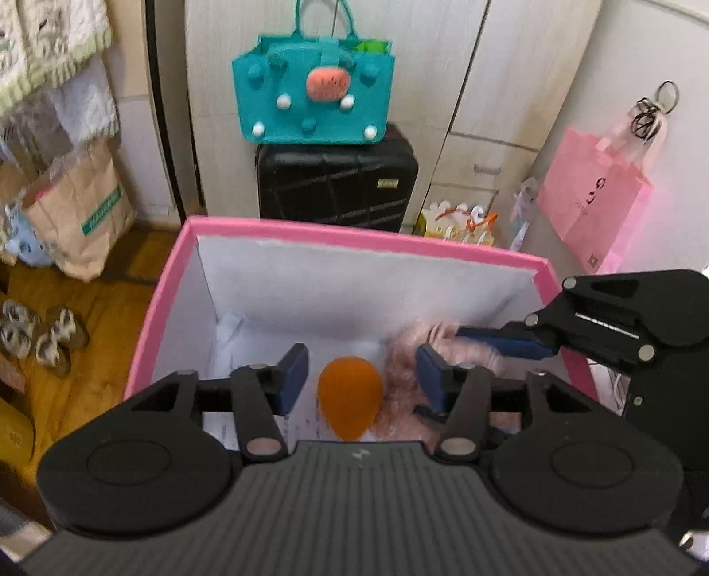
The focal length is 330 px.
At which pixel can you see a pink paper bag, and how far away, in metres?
(594,199), 0.626 metres

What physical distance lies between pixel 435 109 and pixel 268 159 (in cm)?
47.6

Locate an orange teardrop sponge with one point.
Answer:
[349,396]

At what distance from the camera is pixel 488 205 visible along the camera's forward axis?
1096mm

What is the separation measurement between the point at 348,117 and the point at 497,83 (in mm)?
466

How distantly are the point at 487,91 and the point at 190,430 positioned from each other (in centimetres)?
96.0

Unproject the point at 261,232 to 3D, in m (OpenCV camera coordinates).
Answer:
(-0.047, -0.020, 0.155)

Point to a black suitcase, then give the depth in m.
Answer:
(336,186), 0.697 m

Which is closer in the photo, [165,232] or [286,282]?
[286,282]

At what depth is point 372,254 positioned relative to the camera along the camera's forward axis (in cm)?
16.8

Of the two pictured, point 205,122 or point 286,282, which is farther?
point 205,122

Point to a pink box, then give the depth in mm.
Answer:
[354,239], 162 mm

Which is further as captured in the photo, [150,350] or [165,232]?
[165,232]

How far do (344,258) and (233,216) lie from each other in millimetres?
953

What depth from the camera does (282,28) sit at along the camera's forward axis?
0.583 metres

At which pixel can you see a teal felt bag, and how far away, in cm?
(314, 92), 52.7 cm

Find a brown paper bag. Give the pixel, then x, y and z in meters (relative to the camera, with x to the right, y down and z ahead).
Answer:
[79, 212], at (-0.772, -0.167, 0.661)

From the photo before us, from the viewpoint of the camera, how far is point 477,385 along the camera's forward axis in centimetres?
8.8

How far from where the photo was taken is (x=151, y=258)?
1055 mm

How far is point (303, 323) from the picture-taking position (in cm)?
21.6

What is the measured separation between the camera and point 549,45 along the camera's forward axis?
0.627 meters

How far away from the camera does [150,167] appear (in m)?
0.935

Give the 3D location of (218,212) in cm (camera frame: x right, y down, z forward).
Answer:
(-45.5, -19.7, 99.8)
